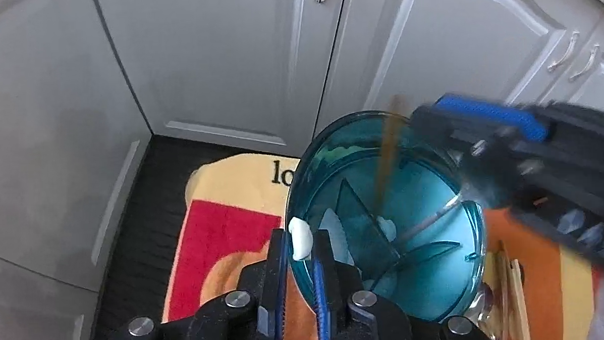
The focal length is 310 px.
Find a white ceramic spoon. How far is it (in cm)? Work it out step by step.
Position in the image: (301, 240)
Opposite edges: (297, 218), (305, 259)
Span in the image = sqrt((305 - 297)^2 + (259 - 218)^2) = 42 px
Real span ≈ 1.6 cm
Distance from the camera = focal length * real span / span in the image = 310 * 1.6 / 42 = 11.8 cm
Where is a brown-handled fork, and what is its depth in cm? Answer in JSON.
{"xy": [387, 159], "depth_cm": 18.5}
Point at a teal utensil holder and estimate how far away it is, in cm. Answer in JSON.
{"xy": [432, 281], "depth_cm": 17.5}
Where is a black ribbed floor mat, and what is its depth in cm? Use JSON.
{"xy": [160, 180], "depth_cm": 81.5}
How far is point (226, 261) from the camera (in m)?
0.257
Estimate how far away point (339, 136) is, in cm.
16.1
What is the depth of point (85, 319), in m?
0.536
